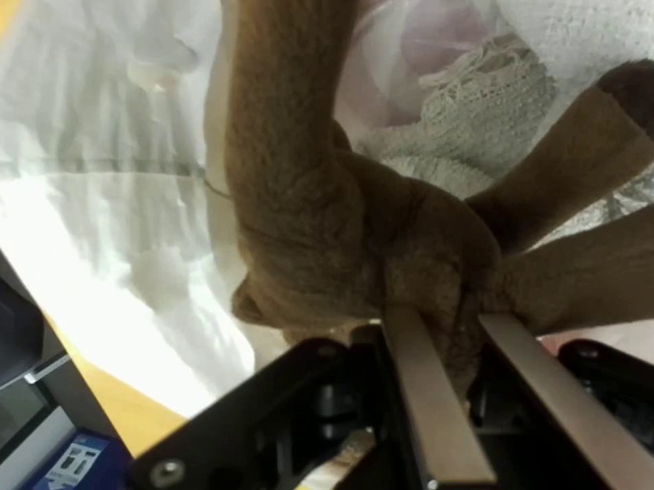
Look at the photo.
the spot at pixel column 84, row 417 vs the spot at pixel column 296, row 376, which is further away The spot at pixel column 84, row 417.
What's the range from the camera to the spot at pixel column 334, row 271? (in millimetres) 123 mm.
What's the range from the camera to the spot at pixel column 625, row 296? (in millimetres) 117 mm.
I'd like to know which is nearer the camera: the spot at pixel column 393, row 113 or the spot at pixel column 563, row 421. The spot at pixel column 563, row 421.
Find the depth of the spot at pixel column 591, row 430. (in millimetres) 85 mm.
